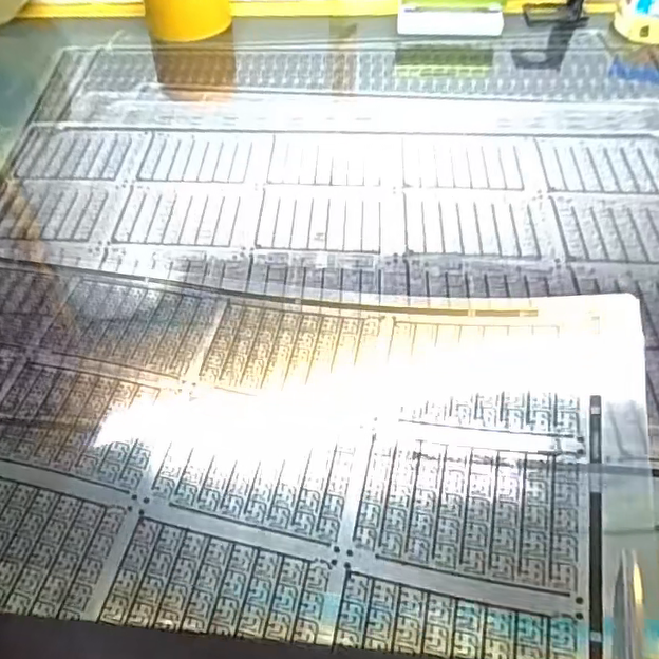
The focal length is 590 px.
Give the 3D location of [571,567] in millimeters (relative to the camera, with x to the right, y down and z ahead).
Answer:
(100, 101, 257)

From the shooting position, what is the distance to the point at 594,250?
1.358 ft

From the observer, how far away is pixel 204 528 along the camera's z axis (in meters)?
0.273

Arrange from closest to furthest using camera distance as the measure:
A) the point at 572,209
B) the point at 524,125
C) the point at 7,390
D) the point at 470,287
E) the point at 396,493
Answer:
1. the point at 396,493
2. the point at 7,390
3. the point at 470,287
4. the point at 572,209
5. the point at 524,125

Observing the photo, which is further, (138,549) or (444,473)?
(444,473)

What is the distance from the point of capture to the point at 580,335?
31.7 cm

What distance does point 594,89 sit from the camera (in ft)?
1.820

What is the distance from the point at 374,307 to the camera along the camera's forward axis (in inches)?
14.73

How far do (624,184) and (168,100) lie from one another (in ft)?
1.233

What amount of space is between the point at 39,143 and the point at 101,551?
0.370m

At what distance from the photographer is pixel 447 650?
0.806 ft

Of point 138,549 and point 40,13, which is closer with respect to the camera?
point 138,549

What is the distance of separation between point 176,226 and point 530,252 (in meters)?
0.240

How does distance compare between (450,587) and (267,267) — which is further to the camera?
(267,267)

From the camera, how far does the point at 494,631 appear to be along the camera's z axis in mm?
249

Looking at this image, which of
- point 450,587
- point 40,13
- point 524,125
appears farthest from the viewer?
point 40,13

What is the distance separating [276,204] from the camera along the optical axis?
43.8 cm

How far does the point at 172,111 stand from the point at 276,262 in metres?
0.218

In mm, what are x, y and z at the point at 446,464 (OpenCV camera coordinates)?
(55, 67, 295)

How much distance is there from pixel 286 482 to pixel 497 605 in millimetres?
108

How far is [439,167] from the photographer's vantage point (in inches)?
18.51

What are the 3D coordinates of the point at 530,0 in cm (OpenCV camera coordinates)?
(20.0, -33.2, 66.2)

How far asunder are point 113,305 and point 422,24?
45.0 centimetres
